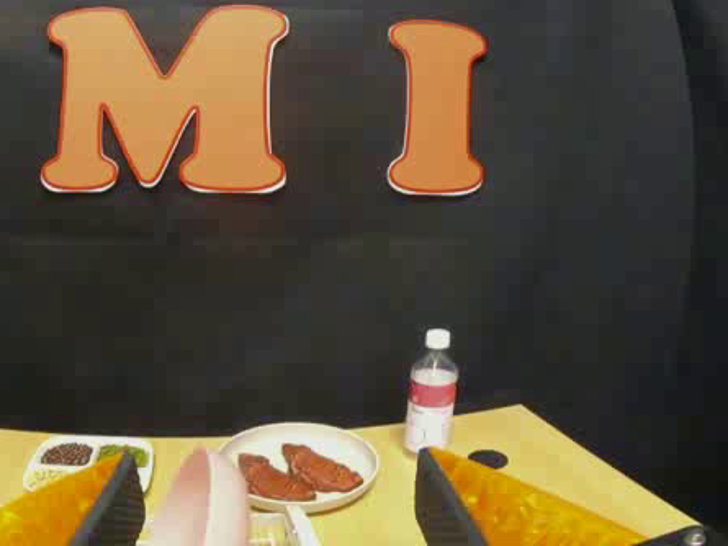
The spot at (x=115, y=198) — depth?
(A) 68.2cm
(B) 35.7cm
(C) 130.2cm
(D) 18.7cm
A
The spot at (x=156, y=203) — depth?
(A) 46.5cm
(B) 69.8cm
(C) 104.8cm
B
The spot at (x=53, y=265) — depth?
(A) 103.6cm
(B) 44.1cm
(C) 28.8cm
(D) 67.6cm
D
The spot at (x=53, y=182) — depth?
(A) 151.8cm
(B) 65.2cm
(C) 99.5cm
B
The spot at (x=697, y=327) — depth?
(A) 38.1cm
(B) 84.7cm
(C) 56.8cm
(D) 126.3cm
B
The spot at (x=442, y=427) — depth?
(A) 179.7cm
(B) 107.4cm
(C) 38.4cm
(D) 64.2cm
D
